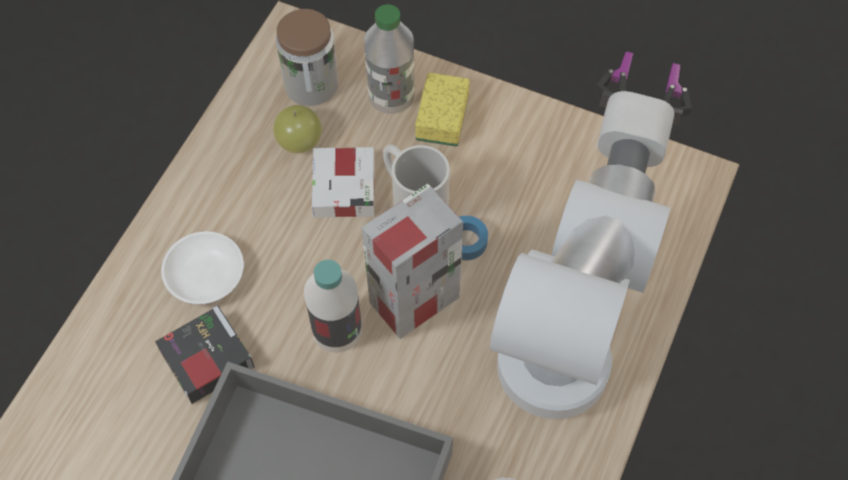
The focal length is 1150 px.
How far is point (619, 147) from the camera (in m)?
1.309
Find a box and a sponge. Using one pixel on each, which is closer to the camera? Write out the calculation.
Box: at (413, 260), depth ≈ 121.0 cm
Sponge: at (442, 109), depth ≈ 146.9 cm
Depths: 121.0 < 146.9
Closer: box
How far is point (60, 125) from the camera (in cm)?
252.0
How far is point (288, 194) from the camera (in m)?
1.450
